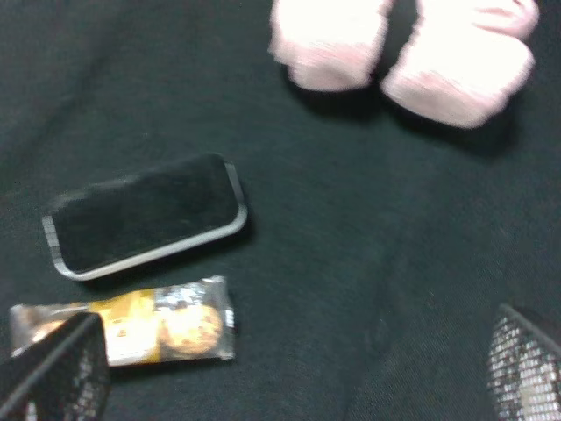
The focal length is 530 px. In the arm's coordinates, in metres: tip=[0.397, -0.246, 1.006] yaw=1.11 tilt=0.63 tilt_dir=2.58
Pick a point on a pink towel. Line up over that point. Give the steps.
Pink towel: pixel (460, 67)
Where the gripper would land: (244, 337)
Offset right in the image ≈ 0.145 m
Offset up in the image ≈ 0.182 m
Image right, in the arm's axes = (cos(yaw), sin(yaw)) = (cos(1.11), sin(1.11)) = (0.445, 0.896)
Image up, in the arm's axes = (-sin(yaw), cos(yaw)) = (-0.896, 0.445)
Move = offset right × image right + offset up × image up = 0.145 × (0.445, 0.896) + 0.182 × (-0.896, 0.445) = (-0.099, 0.211) m
Goal = tip + move = (0.397, -0.246) + (-0.099, 0.211) = (0.298, -0.035) m
Distance to move = √((-0.099)² + 0.211²) = 0.233 m
Lined up already (within 0.02 m)? 0.233 ≥ 0.02, so no
